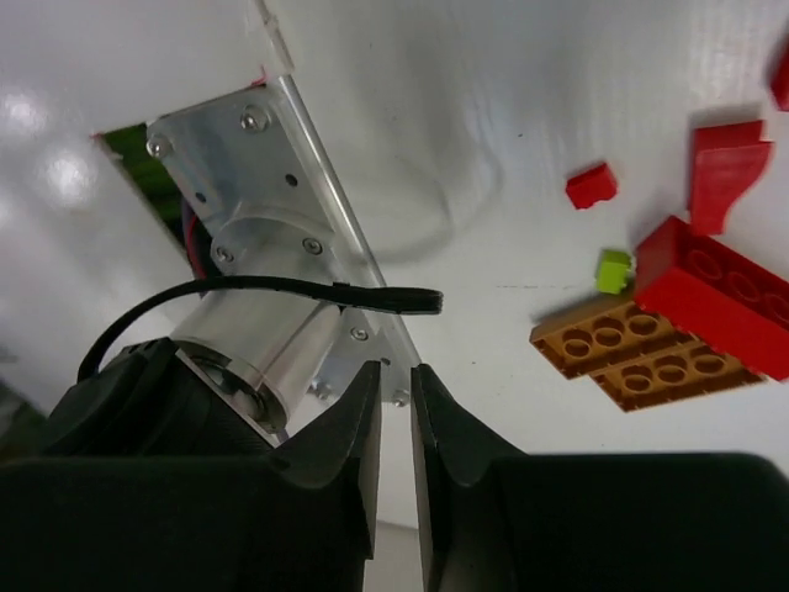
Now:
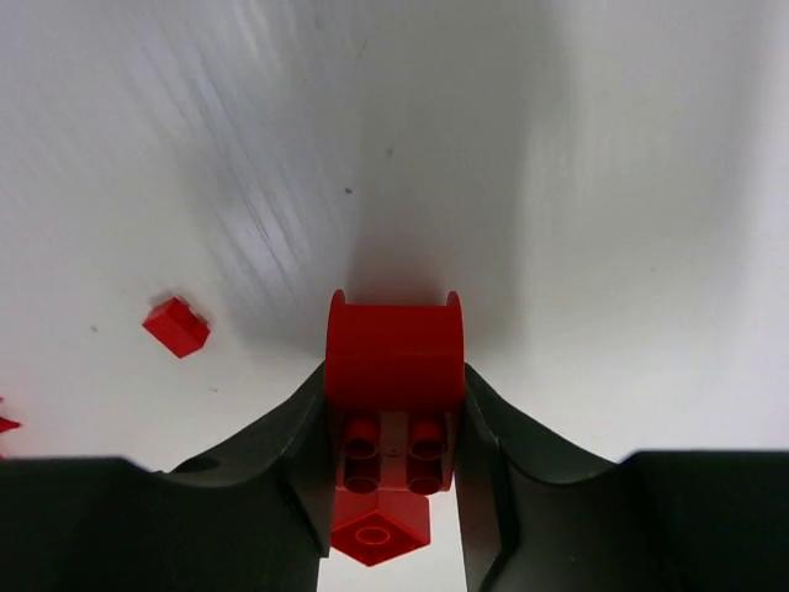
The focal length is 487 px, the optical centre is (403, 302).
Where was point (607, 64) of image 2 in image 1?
out of view
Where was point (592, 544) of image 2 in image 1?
on the gripper
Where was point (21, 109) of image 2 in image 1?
out of view
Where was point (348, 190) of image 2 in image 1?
out of view
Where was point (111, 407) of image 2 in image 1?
out of view
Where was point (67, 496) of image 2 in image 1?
on the gripper
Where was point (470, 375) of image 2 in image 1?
on the gripper
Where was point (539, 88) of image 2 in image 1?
out of view
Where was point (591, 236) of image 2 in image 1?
out of view
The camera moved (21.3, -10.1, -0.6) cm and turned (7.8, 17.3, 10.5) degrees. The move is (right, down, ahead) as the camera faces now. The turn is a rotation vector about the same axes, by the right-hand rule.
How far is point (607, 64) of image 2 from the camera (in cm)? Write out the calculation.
Match in image 1: out of view, so can't triangulate
Depth ≈ 10.4 cm
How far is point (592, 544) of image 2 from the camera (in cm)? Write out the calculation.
Match in image 1: it moves with the camera, so can't triangulate
Depth ≈ 4.8 cm
